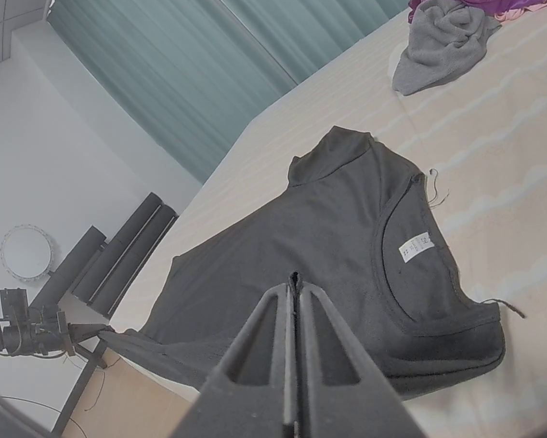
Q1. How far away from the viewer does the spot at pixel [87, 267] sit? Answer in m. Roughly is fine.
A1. 1.90 meters.

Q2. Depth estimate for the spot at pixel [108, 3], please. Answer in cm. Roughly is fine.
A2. Maybe 140 centimeters.

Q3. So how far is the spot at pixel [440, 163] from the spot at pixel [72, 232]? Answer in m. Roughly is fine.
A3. Roughly 2.59 meters in a straight line.

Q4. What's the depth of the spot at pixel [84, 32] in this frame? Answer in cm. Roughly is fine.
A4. 166 centimeters from the camera.

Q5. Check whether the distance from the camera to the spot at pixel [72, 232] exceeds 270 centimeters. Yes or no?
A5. No

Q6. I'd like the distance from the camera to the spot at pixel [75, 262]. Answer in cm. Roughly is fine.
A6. Estimated at 184 centimeters.

